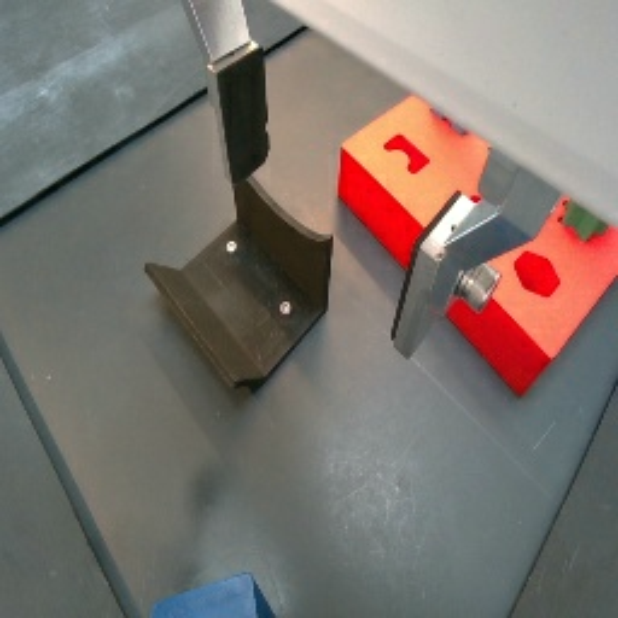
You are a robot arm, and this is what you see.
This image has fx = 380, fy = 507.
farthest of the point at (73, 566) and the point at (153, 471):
the point at (153, 471)
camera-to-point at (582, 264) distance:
30.4 cm
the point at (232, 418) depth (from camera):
30.0 cm
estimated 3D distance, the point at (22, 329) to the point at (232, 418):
20.6 cm
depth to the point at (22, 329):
33.5 cm
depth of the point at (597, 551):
23.3 cm
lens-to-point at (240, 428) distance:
29.7 cm
